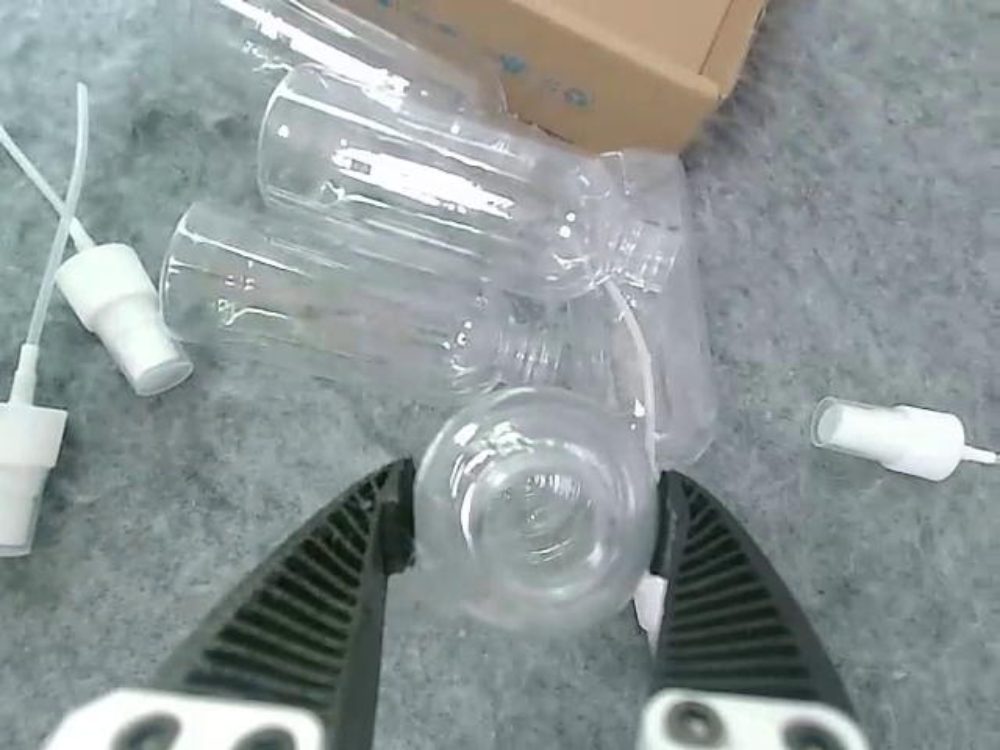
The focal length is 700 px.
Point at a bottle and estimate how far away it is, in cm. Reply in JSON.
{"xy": [286, 292], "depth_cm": 22.9}
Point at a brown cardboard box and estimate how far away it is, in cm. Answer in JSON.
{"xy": [622, 74], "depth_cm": 21.1}
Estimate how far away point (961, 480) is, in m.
0.25
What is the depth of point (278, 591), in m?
0.10
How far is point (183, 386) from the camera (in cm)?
21.9
